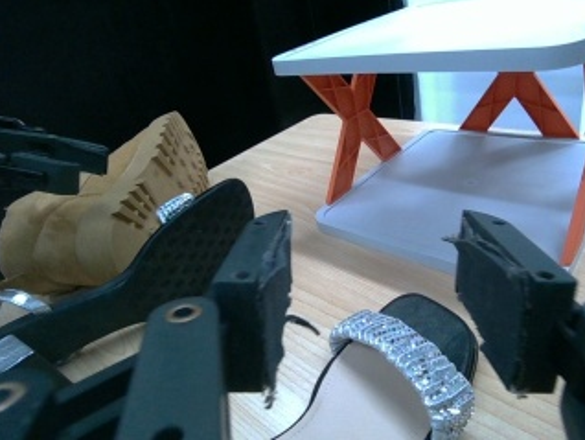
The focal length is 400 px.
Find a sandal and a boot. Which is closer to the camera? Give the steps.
Sandal: at (405, 347), depth ≈ 21.3 cm
Boot: at (72, 238), depth ≈ 35.3 cm
Compare the depths: 21.3 < 35.3
Closer to the camera: sandal
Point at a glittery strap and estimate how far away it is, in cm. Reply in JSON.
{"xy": [370, 328], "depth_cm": 23.2}
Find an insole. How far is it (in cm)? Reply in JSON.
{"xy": [367, 407], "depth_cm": 22.3}
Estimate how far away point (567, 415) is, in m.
0.07
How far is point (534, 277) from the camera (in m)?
0.07
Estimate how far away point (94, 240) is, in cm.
34.1
